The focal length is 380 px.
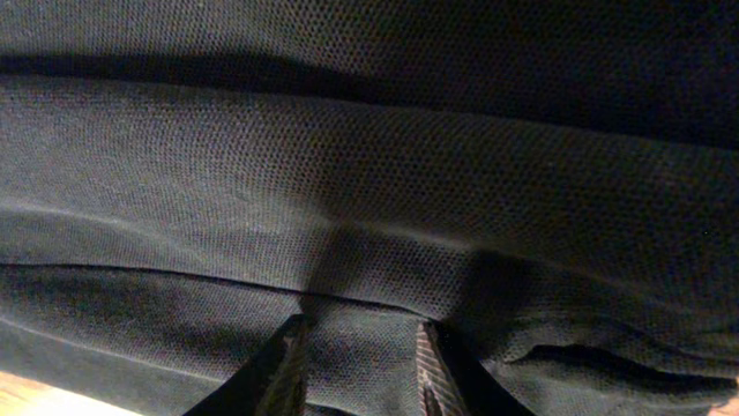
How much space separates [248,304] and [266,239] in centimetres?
2.4

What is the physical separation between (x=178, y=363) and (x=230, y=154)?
7.0 cm

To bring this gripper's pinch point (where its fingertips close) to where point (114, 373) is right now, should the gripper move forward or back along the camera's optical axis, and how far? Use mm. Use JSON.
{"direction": "forward", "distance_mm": 34}

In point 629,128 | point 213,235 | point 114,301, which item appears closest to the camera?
point 629,128

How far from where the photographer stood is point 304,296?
0.301ft

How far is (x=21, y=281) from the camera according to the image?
112 millimetres

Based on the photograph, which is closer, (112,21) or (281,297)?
(112,21)

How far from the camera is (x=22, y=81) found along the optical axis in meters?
0.080

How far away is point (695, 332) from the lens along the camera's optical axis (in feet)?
0.229

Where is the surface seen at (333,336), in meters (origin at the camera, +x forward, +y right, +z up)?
(0.095, -0.008, -0.033)

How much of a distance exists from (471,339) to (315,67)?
65 mm

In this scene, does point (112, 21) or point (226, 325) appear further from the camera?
point (226, 325)

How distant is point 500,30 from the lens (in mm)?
60

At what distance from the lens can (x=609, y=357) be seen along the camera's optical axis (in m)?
0.080

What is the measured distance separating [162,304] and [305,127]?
74mm

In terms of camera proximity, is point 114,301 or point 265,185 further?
point 114,301

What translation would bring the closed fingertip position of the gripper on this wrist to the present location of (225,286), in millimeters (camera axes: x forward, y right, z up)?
(5, -37, 14)

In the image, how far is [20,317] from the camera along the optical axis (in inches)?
4.37

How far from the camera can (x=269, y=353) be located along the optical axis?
7.1 centimetres

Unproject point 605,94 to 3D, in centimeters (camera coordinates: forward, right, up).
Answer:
(6.1, 3.9, 1.8)

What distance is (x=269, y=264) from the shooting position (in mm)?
89

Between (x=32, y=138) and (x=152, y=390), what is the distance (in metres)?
0.093

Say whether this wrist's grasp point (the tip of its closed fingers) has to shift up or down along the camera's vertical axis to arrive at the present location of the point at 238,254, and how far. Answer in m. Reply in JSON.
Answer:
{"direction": "up", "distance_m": 0.023}

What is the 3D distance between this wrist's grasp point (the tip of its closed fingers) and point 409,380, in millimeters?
15

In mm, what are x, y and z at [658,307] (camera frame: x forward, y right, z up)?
(69, 54, -19)

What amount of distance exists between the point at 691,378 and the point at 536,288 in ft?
0.122

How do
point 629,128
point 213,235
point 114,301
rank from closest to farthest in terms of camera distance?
point 629,128 → point 213,235 → point 114,301
